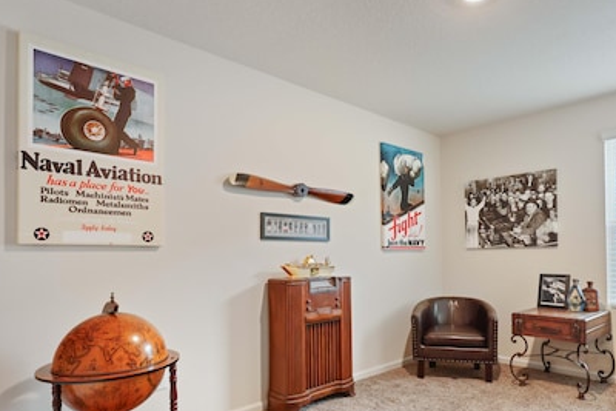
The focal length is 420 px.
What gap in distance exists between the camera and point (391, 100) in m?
4.21

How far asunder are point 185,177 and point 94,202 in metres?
0.62

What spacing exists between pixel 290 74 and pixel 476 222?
2714 millimetres

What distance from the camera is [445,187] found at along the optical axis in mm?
5210

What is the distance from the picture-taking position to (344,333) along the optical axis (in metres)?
3.57

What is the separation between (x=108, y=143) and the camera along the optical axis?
2834mm

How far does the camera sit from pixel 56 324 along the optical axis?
8.40 feet

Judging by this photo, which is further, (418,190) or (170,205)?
(418,190)

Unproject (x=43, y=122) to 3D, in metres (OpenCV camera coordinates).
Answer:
(-1.47, -0.45, 2.64)

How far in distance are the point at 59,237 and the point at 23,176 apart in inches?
14.6

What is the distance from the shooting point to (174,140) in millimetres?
3137

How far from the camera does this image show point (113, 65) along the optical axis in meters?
2.93

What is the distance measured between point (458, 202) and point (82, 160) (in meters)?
3.93

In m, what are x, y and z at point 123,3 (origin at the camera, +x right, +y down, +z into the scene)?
(-1.08, -1.19, 2.81)

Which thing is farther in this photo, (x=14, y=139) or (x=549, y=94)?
(x=549, y=94)

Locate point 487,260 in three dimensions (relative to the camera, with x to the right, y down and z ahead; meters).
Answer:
(2.09, 0.65, 4.66)

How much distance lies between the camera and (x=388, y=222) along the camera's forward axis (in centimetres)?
457

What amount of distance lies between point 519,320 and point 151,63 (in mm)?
3653

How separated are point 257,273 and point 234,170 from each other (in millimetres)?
839

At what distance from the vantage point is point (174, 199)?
308cm

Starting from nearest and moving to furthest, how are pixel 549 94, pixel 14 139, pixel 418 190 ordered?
pixel 14 139 → pixel 549 94 → pixel 418 190

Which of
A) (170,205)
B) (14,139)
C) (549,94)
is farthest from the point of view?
(549,94)
